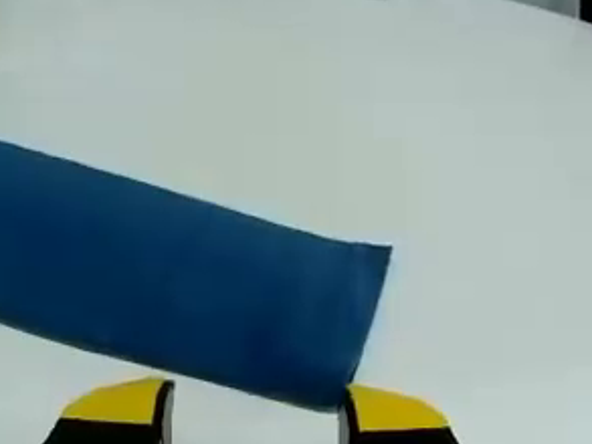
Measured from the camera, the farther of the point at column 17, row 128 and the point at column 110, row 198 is the point at column 17, row 128.
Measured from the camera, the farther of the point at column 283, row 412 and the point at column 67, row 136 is the point at column 67, row 136.
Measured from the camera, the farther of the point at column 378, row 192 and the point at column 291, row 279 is the point at column 378, row 192.
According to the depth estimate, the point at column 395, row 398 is ninety-seven millimetres from the camera.
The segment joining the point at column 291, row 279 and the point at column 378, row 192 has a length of eighty-seven millimetres.
